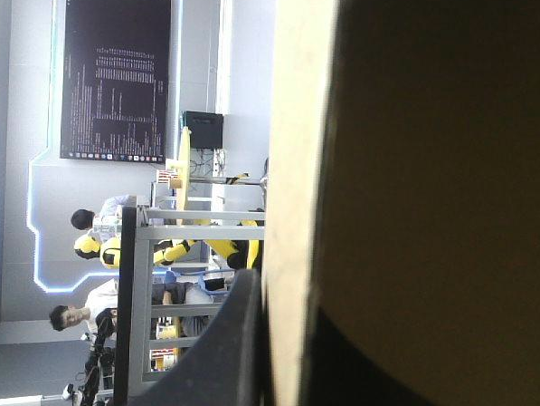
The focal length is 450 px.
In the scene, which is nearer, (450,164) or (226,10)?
(450,164)

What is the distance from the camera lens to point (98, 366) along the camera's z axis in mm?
2171

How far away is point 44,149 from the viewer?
16.940 ft

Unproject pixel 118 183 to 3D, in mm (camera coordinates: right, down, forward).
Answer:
(-1852, -240, 5468)

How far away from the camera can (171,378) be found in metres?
0.071

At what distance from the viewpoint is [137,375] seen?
1.703m

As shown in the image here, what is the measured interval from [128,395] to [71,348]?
4091mm

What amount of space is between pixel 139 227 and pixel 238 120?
3.454 metres

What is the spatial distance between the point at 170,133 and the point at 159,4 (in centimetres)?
155.6

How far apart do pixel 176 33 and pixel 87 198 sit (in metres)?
2.293

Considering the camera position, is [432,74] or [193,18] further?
[193,18]

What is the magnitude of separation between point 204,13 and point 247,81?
1500mm

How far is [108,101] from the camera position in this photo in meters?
5.309

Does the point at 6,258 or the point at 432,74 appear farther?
the point at 6,258

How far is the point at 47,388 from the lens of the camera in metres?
4.541

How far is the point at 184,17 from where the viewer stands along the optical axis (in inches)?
214.63

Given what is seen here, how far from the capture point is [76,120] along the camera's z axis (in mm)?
5235

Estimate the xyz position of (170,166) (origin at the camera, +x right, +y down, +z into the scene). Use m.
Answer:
(-0.767, -0.284, 3.430)

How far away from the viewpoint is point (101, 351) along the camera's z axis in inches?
95.75

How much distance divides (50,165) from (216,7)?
2.800 metres

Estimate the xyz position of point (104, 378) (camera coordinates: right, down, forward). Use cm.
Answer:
(-83.0, 87.7, 229.8)
